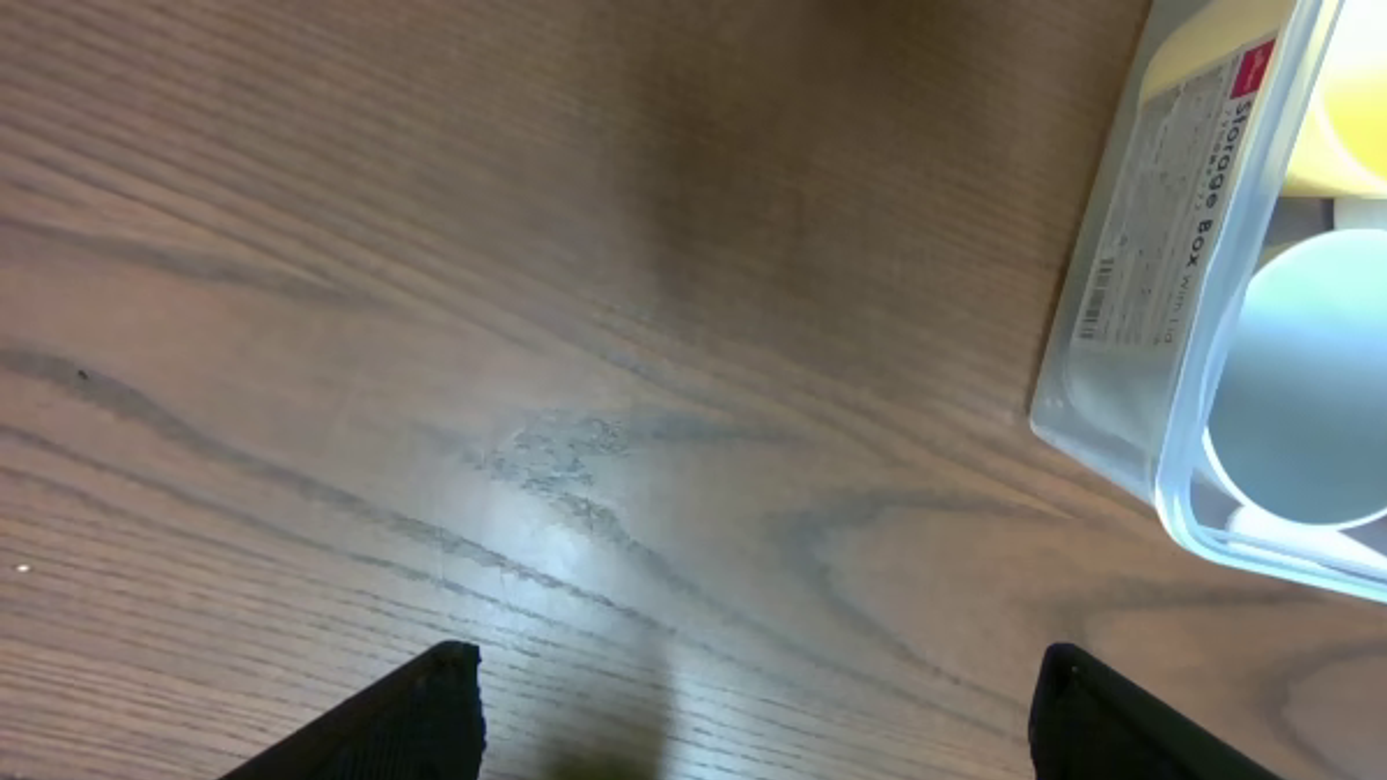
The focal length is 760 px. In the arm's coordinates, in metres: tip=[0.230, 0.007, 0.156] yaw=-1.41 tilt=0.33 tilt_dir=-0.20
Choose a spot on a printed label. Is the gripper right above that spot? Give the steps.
Printed label: at (1170, 200)
Spot straight below the gripper: (685, 442)
Offset right in the picture ≈ 0.126 m
Offset up in the picture ≈ 0.077 m
Picture right, in the arm's axes = (cos(yaw), sin(yaw)) = (cos(-1.41), sin(-1.41)) = (0.160, -0.987)
Picture up, in the arm's axes = (-sin(yaw), cos(yaw)) = (0.987, 0.160)
Move = offset right × picture right + offset up × picture up = 0.126 × (0.160, -0.987) + 0.077 × (0.987, 0.160) = (0.096, -0.112) m
Target = tip + move = (0.230, 0.007) + (0.096, -0.112) = (0.326, -0.105) m
Distance to move = √(0.096² + (-0.112)²) = 0.148 m
Lined up (within 0.02 m)? 0.148 ≥ 0.02, so no
